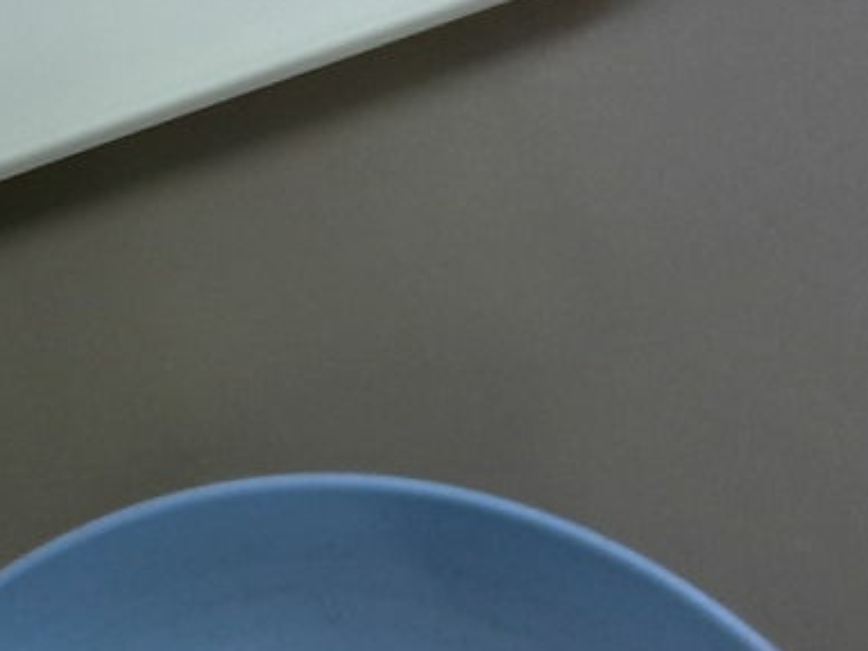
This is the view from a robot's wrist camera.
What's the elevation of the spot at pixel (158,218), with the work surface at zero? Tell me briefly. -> Its height is 0.0 centimeters.
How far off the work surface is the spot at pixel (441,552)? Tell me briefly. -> Its height is 2.0 centimeters.
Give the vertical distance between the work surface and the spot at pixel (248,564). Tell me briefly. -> Its height is 1.8 centimeters.
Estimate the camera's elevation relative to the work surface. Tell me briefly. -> The camera is at 21.9 centimeters.
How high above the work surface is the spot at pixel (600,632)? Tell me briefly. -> It's 1.7 centimeters up.
